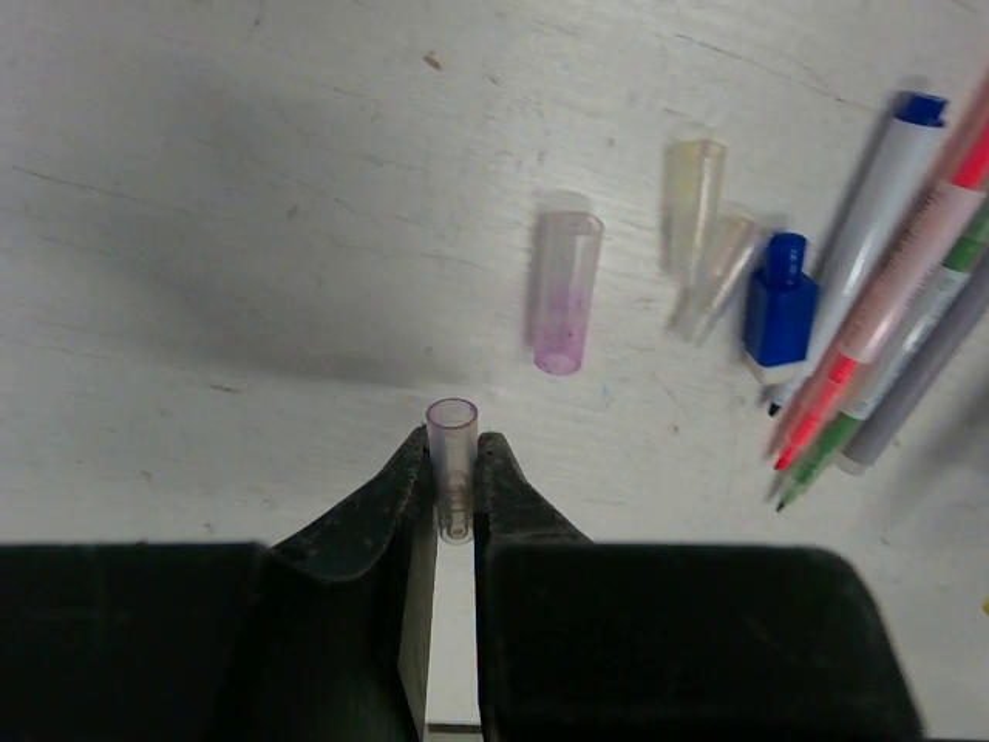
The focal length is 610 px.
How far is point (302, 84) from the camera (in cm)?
11.7
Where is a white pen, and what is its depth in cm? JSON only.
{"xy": [901, 161], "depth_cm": 13.2}
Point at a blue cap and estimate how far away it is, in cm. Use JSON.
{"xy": [921, 108], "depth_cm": 12.7}
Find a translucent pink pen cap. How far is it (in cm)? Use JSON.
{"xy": [567, 248], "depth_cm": 14.0}
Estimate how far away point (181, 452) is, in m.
0.169
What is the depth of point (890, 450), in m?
0.201
